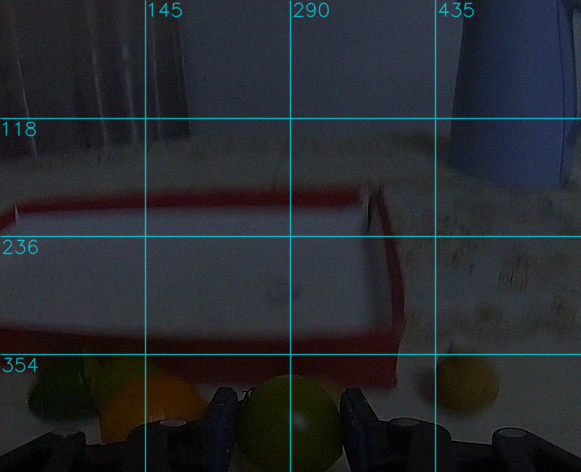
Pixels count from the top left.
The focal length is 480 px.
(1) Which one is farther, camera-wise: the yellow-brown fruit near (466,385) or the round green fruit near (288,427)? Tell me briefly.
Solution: The yellow-brown fruit sits farther back.
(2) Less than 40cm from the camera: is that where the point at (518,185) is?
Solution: Nope.
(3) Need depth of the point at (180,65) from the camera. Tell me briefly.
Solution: 137.1cm or so.
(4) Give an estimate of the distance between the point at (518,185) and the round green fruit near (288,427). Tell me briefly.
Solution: ~45.2cm
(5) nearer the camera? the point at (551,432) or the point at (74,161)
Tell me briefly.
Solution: Pretty sure it's the point at (551,432).
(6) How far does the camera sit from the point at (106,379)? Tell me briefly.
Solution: It's 18.7cm away.
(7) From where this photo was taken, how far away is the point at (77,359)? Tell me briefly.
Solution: Depth: 19.6cm.
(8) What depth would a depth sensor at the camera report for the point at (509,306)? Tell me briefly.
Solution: That's 27.4cm.
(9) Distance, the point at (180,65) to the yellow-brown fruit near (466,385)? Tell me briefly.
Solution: My estimate is 137.0cm.
